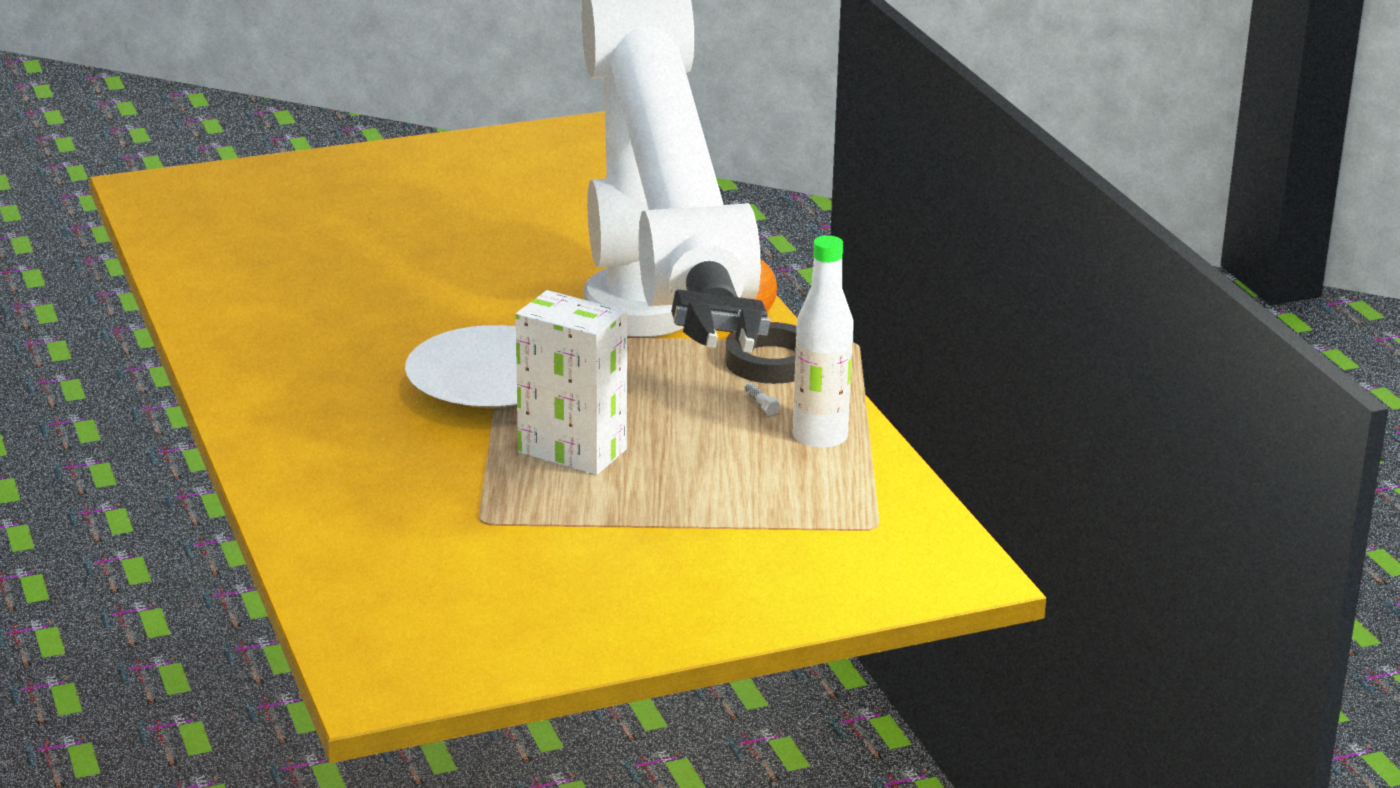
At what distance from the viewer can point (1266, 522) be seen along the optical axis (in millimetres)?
2880

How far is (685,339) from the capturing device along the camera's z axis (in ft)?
10.14

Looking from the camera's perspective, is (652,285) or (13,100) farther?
(13,100)

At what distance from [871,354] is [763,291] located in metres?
0.79

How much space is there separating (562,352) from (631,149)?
0.36 meters

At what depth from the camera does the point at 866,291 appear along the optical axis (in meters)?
3.84

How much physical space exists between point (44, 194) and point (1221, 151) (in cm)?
242.4

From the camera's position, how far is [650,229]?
9.084 ft

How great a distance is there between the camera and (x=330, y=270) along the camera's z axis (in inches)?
127.60

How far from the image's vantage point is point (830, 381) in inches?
111.64

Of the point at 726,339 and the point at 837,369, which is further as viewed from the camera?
the point at 726,339

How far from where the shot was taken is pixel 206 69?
19.957 feet

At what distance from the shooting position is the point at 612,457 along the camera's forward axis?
9.304ft

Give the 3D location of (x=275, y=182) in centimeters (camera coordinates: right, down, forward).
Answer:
(-55.4, -27.6, 346.8)

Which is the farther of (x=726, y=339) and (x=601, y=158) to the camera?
(x=601, y=158)

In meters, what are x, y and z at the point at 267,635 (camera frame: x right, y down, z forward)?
(-0.673, 0.376, 4.135)

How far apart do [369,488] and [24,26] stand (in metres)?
3.78
